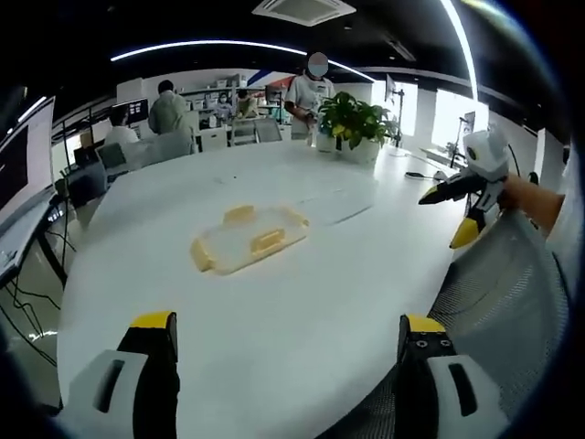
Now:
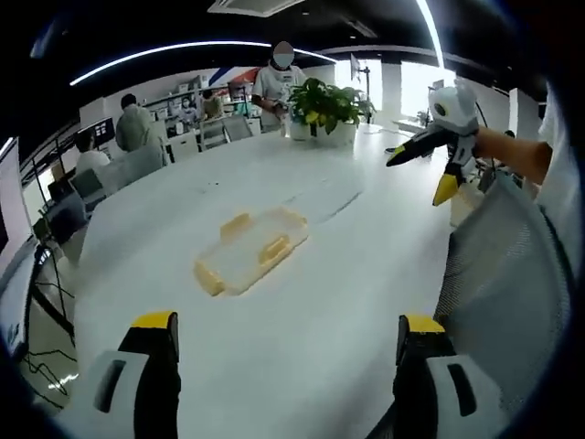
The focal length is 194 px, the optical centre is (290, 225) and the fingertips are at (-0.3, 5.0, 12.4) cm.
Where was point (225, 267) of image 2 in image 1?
[219, 249]
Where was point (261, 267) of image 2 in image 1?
[253, 255]
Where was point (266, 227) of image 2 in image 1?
[267, 221]
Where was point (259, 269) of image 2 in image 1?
[250, 256]
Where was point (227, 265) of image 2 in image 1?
[221, 247]
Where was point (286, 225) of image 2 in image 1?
[287, 222]
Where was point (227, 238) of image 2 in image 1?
[228, 224]
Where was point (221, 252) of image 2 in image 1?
[219, 235]
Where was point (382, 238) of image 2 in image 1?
[383, 251]
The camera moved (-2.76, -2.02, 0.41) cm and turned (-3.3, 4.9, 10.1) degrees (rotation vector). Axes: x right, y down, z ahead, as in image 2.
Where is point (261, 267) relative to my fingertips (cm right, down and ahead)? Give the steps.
Match in image 1: (253, 255)
Lens distortion: small
Corrected for the turn = (253, 255) rotated by (3.3, -4.9, -10.1) degrees = (241, 252)
Shift in x = 241 − 261 = -20 px
Pixels from centre = 241 − 290 = -49 px
Depth = (focal length × move right − pixels from centre × move ahead) / shift = (194 × (-2.76) − (-49) × 0.41) / (-20) = (-535.44 − (-20.09)) / (-20) = -515.35 / (-20) = 25.8 cm
Right of the camera = (x − centre x) × depth / focal length = (261 − 290) × 25.8 / 194 = -3.9 cm
Down from the camera = (y − centre y) × depth / focal length = (267 − 225) × 25.8 / 194 = 5.6 cm
Offset = (right, down, depth) − fingertips = (-3.9, 5.6, 25.8) − (-0.3, 5.0, 12.4) = (-3.6, 0.6, 13.4) cm
Between the fingers? no
